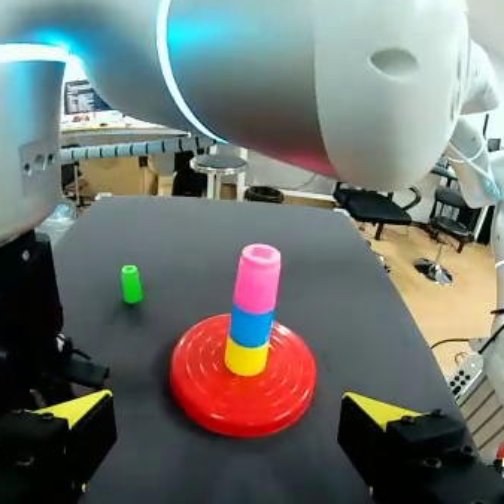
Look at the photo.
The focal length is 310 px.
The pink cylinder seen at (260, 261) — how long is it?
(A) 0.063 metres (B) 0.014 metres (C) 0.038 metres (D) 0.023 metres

(A)

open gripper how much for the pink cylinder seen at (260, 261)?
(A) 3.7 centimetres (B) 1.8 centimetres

(A)

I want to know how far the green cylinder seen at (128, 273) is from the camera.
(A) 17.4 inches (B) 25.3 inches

(A)

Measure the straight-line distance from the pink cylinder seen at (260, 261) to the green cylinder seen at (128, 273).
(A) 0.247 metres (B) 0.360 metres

(A)

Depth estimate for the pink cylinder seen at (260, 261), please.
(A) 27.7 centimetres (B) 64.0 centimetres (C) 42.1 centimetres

(A)

